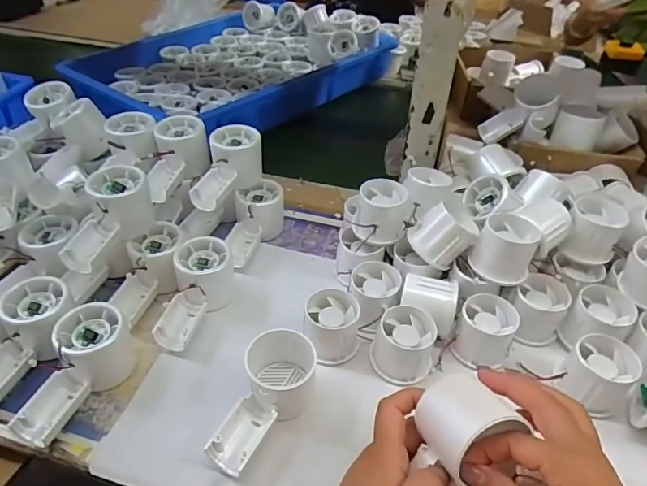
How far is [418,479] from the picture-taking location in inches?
11.60

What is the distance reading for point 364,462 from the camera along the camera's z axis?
31.3 cm

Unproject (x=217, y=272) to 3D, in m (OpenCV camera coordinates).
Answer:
(-0.110, 0.030, 0.473)

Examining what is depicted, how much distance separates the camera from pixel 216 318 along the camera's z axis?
469 mm

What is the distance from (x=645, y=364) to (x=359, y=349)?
0.835ft

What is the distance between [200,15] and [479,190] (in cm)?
85.8

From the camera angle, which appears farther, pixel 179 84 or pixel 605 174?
pixel 179 84

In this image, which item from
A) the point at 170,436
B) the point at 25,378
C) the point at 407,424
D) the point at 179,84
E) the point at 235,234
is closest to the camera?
the point at 407,424

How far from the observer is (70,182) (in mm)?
513

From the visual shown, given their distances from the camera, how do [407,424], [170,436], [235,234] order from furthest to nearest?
[235,234] → [170,436] → [407,424]

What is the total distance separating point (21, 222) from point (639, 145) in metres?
0.81

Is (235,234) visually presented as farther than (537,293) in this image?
Yes

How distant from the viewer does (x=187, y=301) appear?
475 mm

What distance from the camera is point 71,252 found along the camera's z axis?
1.422ft

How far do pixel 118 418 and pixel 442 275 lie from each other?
337 millimetres

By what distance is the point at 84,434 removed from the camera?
0.39 meters

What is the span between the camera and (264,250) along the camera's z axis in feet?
1.82

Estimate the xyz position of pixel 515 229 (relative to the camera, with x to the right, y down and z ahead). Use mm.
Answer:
(192, -13, 467)

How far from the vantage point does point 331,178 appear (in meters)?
0.74

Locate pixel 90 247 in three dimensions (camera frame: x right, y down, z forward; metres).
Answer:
(-0.230, 0.004, 0.451)

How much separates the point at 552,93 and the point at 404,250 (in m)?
0.38

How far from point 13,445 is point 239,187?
330 mm

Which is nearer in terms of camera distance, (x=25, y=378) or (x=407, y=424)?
(x=407, y=424)
